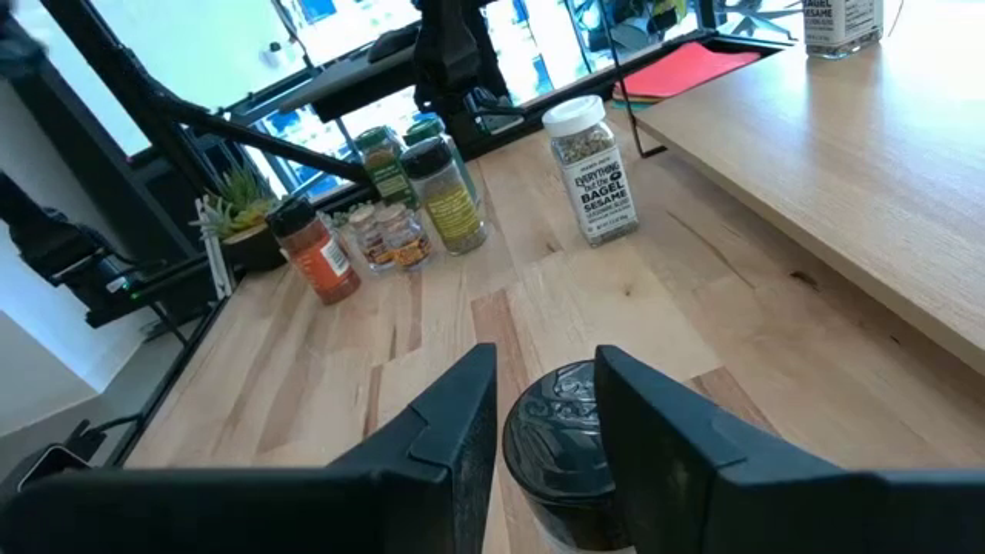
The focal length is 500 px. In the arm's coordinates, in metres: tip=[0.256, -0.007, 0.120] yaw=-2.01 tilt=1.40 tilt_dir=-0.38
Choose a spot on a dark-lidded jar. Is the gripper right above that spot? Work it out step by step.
Dark-lidded jar: at (562, 447)
Where the gripper would land: (577, 430)
Gap right in the picture ≈ -0.004 m
Gap up in the picture ≈ -0.004 m
Picture right, in the arm's axes = (cos(yaw), sin(yaw)) = (cos(-2.01), sin(-2.01)) = (-0.425, -0.905)
Picture up, in the arm's axes = (-sin(yaw), cos(yaw)) = (0.905, -0.425)
Move = gap right · picture right + gap up · picture up = -0.004 · (-0.425, -0.905) + (-0.004) · (0.905, -0.425) = (-0.002, 0.005) m
Target = tip + move = (0.256, -0.007) + (-0.002, 0.005) = (0.254, -0.002) m
Distance to move = √((-0.002)² + 0.005²) = 0.005 m
Lined up (within 0.02 m)? 0.005 < 0.02, so yes
